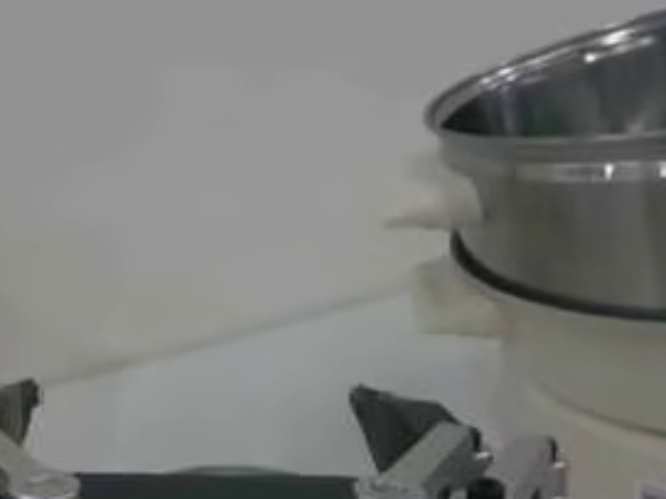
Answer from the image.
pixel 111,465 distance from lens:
0.624 m.
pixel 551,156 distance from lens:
0.343 m.
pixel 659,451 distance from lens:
0.382 m.
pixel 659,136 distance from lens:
0.311 m.
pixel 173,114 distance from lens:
0.733 m.
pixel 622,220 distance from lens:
0.334 m.
